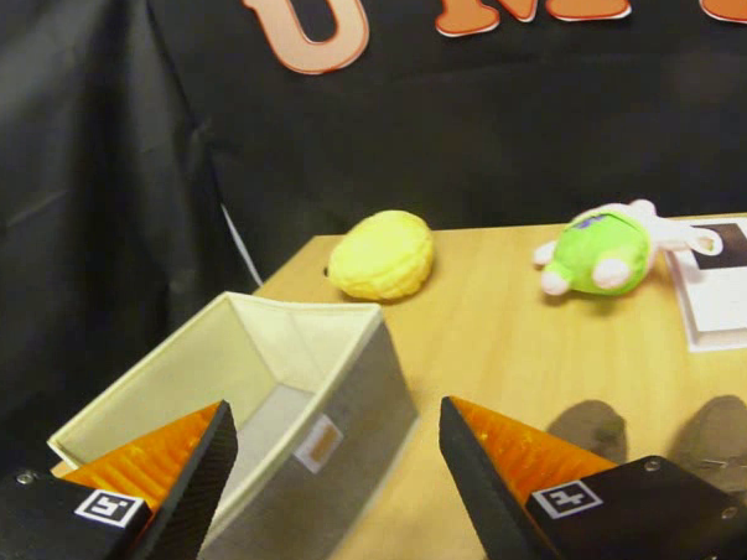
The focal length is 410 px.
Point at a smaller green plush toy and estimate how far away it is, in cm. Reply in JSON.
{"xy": [596, 260], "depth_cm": 37.7}
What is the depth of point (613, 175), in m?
0.60
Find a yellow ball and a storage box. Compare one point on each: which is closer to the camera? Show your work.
Yellow ball: pixel (380, 260), depth ≈ 55.6 cm
Storage box: pixel (292, 359), depth ≈ 40.6 cm
Comparison: 40.6 < 55.6
Answer: storage box
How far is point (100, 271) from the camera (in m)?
0.85
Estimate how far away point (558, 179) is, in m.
0.66
